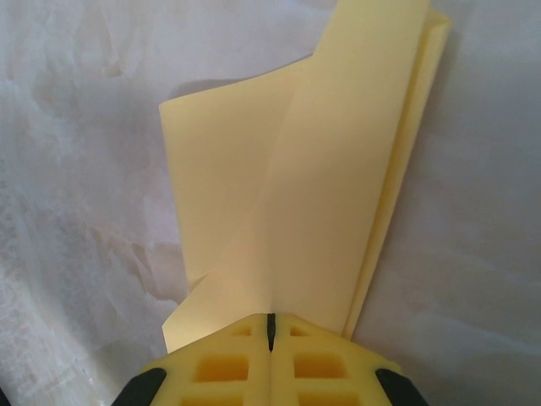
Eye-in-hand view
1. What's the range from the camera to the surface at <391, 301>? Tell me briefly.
From the viewpoint of this photo, the surface at <391, 301> is 7.4 cm away.
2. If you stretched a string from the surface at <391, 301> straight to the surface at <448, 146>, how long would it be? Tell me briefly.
The real-world distance between the surface at <391, 301> and the surface at <448, 146> is approximately 3.5 cm.
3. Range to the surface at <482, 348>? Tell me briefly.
The z-distance from the camera to the surface at <482, 348> is 6.4 cm.
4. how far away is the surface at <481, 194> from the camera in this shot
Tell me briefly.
The distance between the lens and the surface at <481, 194> is 5.9 cm.
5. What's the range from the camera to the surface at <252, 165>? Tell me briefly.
The surface at <252, 165> appears at a camera distance of 8.7 cm.
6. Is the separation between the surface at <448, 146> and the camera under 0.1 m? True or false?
true
